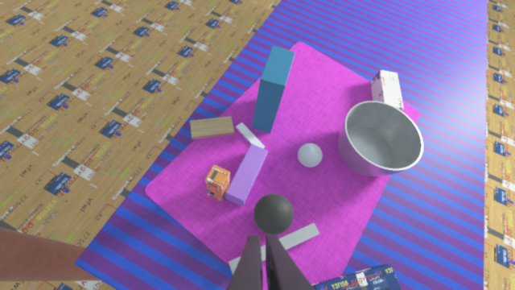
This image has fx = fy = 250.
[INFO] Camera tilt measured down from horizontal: 61°
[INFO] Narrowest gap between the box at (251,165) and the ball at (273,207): 1.7 cm
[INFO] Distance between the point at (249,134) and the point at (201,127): 8.4 cm
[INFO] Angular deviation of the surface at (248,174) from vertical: 90°
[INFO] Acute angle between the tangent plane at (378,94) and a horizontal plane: 89°
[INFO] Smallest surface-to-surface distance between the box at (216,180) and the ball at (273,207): 4.9 cm
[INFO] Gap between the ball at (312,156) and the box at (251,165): 5.2 cm
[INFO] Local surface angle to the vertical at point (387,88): 90°
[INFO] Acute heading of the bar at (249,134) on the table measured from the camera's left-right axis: 49°
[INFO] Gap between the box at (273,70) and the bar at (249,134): 0.7 cm
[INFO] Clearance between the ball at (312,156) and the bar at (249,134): 5.7 cm
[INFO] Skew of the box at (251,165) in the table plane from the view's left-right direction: 66°
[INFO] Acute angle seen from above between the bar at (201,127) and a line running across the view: 12°
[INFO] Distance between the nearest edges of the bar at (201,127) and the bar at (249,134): 0.6 cm
